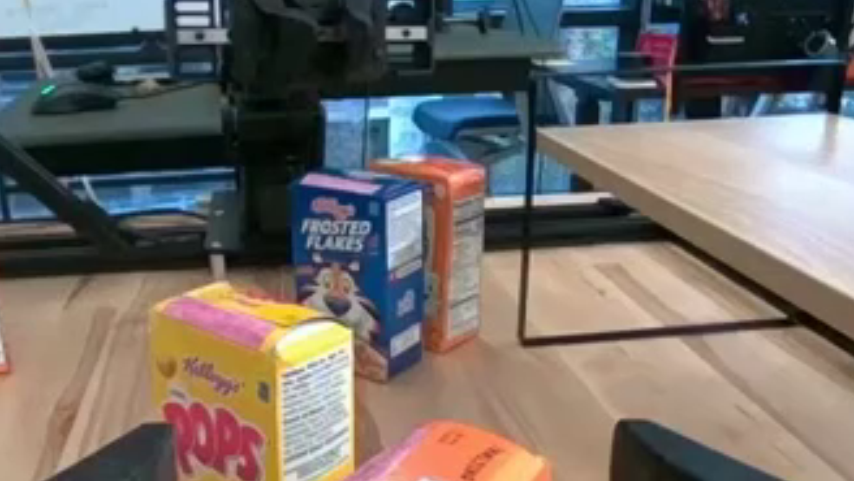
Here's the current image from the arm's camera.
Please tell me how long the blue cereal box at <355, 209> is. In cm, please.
12.9
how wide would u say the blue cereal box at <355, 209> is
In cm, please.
8.1
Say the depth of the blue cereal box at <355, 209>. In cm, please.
49.8
